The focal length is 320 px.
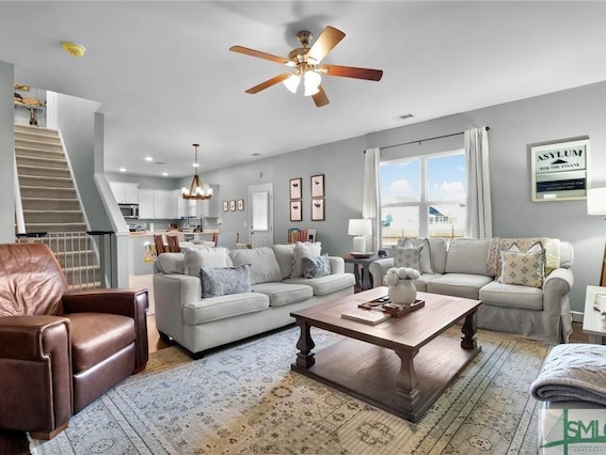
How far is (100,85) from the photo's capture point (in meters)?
3.58

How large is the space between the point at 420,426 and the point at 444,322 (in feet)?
2.34

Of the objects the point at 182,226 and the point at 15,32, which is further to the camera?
the point at 182,226

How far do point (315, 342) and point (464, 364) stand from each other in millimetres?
1272

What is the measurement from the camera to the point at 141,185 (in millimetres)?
10147

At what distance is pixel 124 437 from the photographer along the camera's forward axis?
171 centimetres

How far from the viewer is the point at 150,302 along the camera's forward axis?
4582mm

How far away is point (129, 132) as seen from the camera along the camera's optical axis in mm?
5515

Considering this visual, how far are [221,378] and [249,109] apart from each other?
341 cm

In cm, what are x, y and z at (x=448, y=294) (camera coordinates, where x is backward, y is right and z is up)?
(-351, 162, -74)

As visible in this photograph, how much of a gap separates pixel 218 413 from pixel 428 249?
334 cm

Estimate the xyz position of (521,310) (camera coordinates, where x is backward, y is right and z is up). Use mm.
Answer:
(-3057, 2122, -803)

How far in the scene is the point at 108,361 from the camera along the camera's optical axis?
2056 mm

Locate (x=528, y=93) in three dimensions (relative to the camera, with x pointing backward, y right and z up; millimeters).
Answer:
(-3842, 2760, 1639)

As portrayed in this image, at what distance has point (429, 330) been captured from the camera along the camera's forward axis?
2.04 m

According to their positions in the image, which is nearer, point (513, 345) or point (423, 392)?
point (423, 392)

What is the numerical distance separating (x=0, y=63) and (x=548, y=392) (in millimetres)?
4785

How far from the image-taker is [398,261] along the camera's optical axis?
13.7ft

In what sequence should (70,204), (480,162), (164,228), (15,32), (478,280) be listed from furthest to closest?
(164,228) → (70,204) → (480,162) → (478,280) → (15,32)

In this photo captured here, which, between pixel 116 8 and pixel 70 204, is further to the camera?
pixel 70 204

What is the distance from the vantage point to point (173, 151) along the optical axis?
6888 millimetres

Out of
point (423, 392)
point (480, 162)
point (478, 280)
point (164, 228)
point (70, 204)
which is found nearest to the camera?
point (423, 392)

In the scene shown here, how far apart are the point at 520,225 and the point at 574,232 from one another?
0.55 meters
